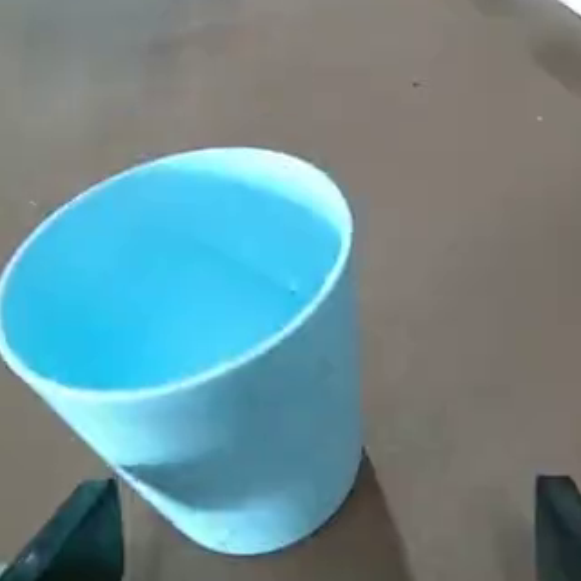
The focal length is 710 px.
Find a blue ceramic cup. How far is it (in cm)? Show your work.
Pixel: (175, 309)
Endpoints: (88, 191), (359, 462)
Size in the image = √((359 − 88)² + (462 − 191)²) = 383 px
True size ≈ 9.7 cm
Depth = focal length × true size / size in the image = 710 × 9.7 / 383 = 18.0 cm
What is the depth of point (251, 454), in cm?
14.5
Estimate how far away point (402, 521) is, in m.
0.18
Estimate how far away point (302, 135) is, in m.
0.34
